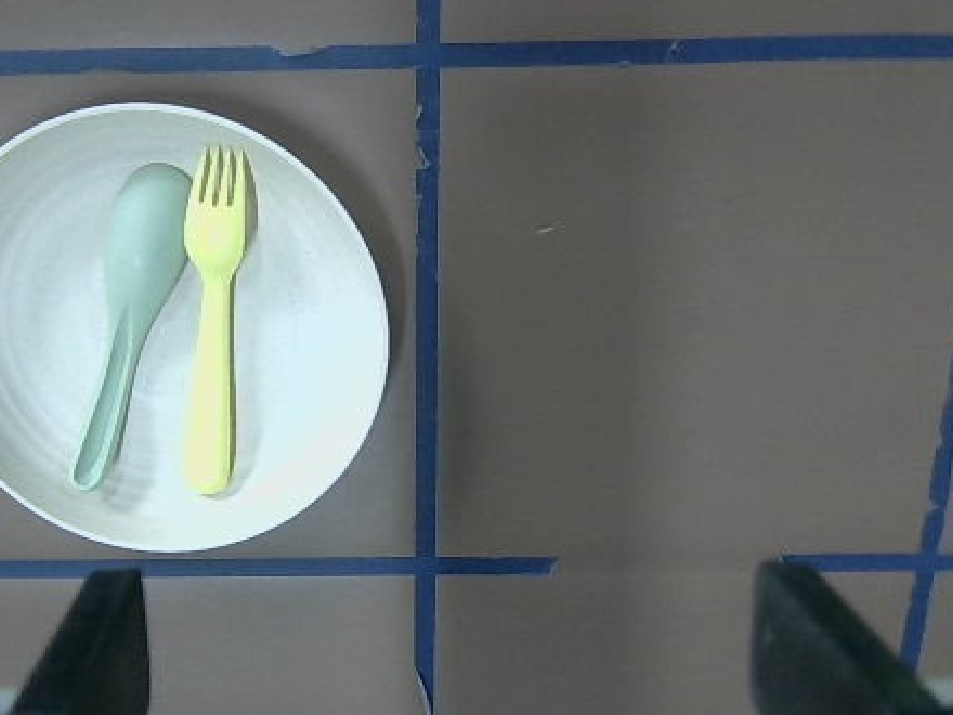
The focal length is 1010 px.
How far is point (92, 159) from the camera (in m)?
0.421
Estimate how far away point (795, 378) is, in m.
0.455
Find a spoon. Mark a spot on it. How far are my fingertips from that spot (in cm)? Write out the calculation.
Where the fingertips would meet: at (447, 581), depth ≈ 15.9 cm
Spoon: at (148, 209), depth ≈ 42.2 cm
Forward = object depth - fingertip depth = 42.2 - 15.9 = 26.3 cm
Right of the fingertips ≈ -10.6 cm
Down from the fingertips ≈ -9.1 cm
Distance = sqrt(forward^2 + right^2 + down^2) = sqrt(26.3^2 + (-10.6)^2 + (-9.1)^2) = 29.8 cm
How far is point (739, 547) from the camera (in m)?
0.481
